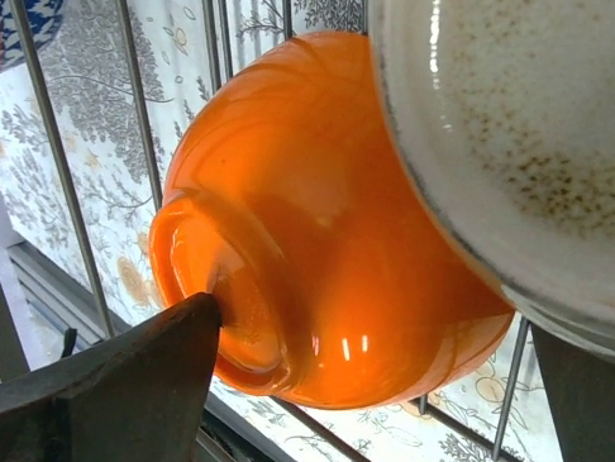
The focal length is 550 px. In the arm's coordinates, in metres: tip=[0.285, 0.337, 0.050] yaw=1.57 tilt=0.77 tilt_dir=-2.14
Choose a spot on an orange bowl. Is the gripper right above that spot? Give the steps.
Orange bowl: pixel (294, 232)
Spot straight below the gripper: (376, 302)
Offset right in the image ≈ -0.004 m
Offset up in the image ≈ 0.030 m
Image right, in the arm's axes = (cos(yaw), sin(yaw)) = (cos(1.57), sin(1.57)) = (0.001, 1.000)
Image up, in the arm's axes = (-sin(yaw), cos(yaw)) = (-1.000, 0.001)
Move = offset right × image right + offset up × image up = -0.004 × (0.001, 1.000) + 0.030 × (-1.000, 0.001) = (-0.030, -0.004) m
Goal = tip + move = (0.285, 0.337) + (-0.030, -0.004) = (0.255, 0.333) m
Length of the move = √((-0.030)² + (-0.004)²) = 0.030 m
Lined up (within 0.02 m)? 0.030 ≥ 0.02, so no
